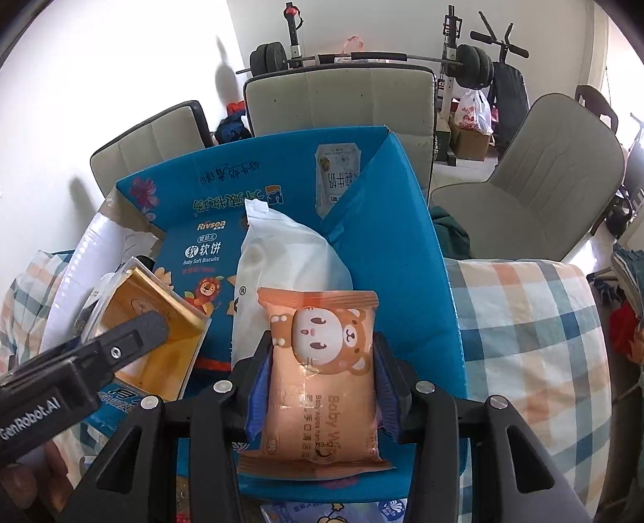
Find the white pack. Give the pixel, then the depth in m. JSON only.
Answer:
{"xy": [283, 255], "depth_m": 0.142}

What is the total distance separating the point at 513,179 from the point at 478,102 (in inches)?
39.63

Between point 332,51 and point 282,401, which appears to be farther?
point 332,51

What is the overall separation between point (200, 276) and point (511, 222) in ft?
2.608

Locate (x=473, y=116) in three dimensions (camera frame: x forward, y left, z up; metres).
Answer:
(1.239, -0.978, 0.946)

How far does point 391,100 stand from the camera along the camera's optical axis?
1.364 feet

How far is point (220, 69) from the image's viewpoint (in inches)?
47.24

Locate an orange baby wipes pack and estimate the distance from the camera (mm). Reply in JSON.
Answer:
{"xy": [320, 383], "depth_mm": 94}

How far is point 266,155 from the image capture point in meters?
0.223

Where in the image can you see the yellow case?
[169, 358]

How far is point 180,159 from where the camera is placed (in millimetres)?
226

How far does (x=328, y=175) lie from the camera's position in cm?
23.3

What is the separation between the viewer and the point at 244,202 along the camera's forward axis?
10.08 inches

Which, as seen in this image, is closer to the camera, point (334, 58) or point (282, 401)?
point (282, 401)

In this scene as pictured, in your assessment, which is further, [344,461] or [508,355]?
[508,355]

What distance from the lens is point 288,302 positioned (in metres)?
0.110

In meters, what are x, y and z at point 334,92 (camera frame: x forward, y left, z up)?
(0.422, -0.025, 0.332)

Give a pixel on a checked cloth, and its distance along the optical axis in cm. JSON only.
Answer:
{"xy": [528, 322], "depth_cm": 18.3}

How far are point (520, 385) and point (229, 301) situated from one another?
26.9 centimetres

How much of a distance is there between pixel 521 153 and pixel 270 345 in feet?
2.968

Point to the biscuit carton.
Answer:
[201,255]

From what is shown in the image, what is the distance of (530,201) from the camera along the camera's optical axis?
2.020 ft
